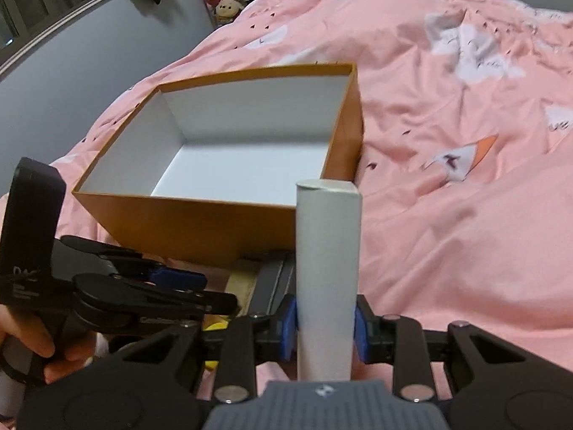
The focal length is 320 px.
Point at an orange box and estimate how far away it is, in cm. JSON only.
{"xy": [195, 178], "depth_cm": 41.5}
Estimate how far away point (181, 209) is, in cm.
24.8
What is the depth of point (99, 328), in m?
0.14
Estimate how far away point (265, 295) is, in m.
0.24
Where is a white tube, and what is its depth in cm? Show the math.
Position in the image: (329, 204)
Edge pixels: (296, 279), (357, 281)
Span in pixels = sqrt((357 - 296)^2 + (281 - 279)^2) = 61 px
True span: about 2.3 cm
Depth = focal length * true span / span in pixels = 320 * 2.3 / 61 = 12.1 cm
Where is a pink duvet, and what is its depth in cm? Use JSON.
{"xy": [542, 245], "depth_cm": 15.4}
